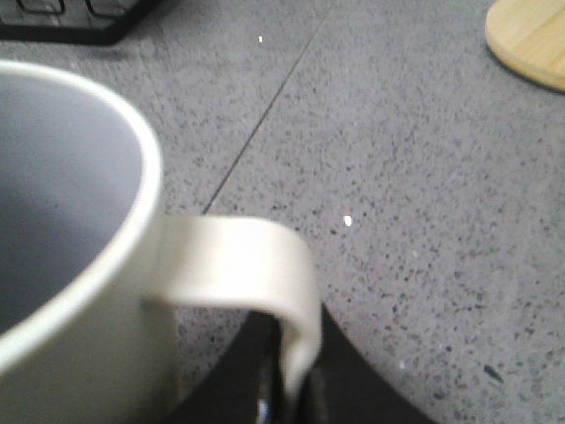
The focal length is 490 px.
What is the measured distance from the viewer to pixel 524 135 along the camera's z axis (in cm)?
24.0

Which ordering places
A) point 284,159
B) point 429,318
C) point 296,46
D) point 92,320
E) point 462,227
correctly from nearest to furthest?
point 92,320 → point 429,318 → point 462,227 → point 284,159 → point 296,46

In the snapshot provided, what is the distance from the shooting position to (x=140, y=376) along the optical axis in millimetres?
80

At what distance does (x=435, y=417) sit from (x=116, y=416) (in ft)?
0.345

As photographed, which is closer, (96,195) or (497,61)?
(96,195)

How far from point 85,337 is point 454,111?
0.240m

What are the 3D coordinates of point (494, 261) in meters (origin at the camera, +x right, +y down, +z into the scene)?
(0.081, 0.019, 0.188)

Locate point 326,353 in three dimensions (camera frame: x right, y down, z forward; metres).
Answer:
(0.007, 0.024, 0.084)

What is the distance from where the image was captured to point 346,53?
31.4cm

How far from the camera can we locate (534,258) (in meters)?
0.188

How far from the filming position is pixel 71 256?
0.118 metres

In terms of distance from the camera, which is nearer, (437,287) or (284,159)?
(437,287)

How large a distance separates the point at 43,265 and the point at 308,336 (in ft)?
0.248

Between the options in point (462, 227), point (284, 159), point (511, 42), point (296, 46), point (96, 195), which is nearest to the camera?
point (96, 195)

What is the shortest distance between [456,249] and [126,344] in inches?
6.01

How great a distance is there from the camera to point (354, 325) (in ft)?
0.567

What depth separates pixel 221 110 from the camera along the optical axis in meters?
0.278

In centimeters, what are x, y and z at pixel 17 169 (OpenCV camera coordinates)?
(-5.7, -0.9, 10.5)

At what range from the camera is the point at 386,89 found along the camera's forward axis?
28.0 centimetres

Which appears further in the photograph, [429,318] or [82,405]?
[429,318]

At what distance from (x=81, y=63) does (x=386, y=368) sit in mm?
284

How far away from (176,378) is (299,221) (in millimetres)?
111

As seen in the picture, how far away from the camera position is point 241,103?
281 millimetres
